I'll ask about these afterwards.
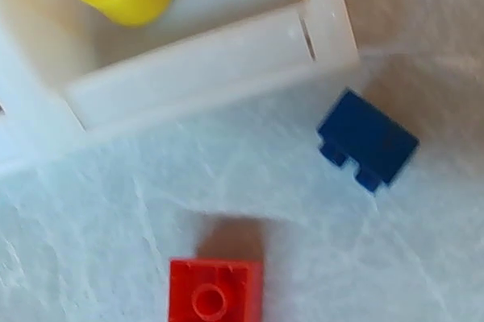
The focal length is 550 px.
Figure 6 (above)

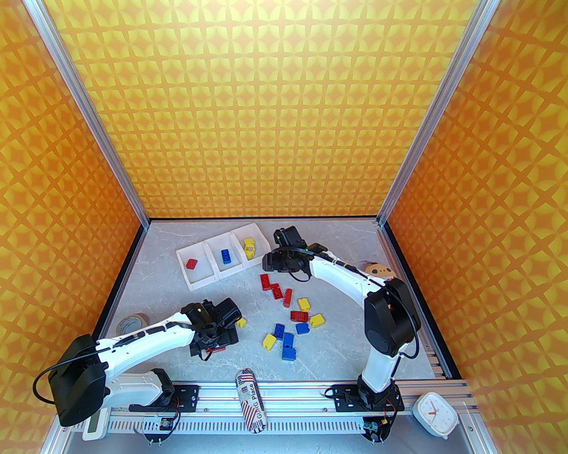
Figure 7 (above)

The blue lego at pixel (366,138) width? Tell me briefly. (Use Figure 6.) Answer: The blue lego at pixel (366,138) has a width of 2.3 centimeters.
